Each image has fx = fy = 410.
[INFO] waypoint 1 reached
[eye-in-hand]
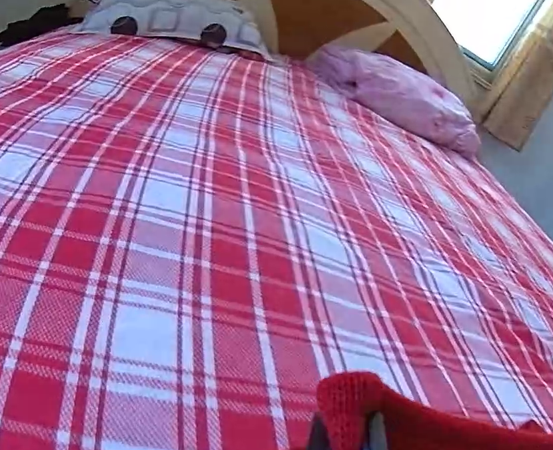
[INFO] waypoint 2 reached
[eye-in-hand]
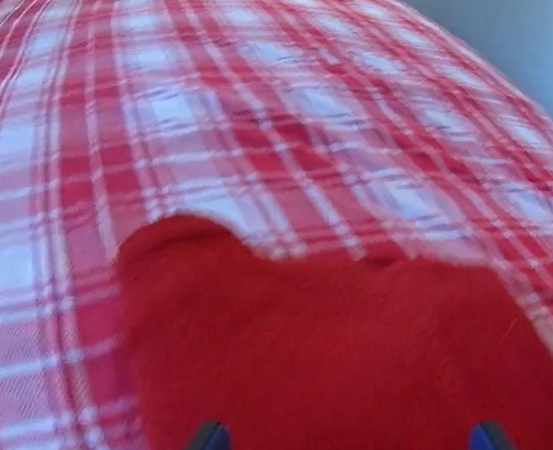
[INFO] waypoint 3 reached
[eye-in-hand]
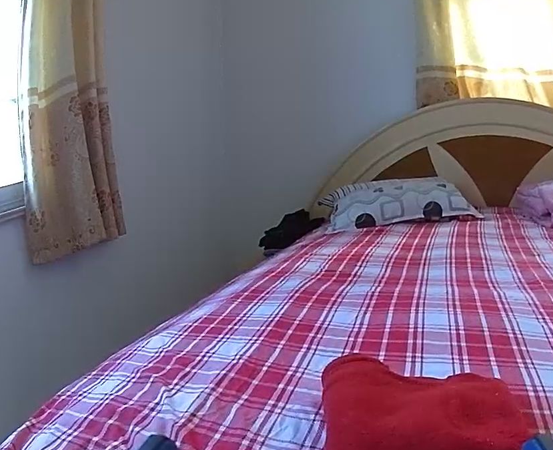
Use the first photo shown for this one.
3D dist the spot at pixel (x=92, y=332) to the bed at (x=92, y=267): 2.3 in
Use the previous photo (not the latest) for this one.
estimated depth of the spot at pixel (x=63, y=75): 18.5 in
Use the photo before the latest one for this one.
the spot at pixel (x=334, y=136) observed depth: 16.5 in
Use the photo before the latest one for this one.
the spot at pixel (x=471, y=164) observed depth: 17.0 in
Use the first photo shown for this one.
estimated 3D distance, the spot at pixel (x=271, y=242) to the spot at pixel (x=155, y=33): 40.0 in
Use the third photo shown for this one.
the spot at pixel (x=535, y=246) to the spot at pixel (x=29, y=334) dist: 68.1 in
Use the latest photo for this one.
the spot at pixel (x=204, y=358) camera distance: 25.2 in
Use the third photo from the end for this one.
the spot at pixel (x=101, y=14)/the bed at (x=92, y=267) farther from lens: the spot at pixel (x=101, y=14)
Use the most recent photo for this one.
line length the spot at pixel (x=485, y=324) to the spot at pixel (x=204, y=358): 19.0 in
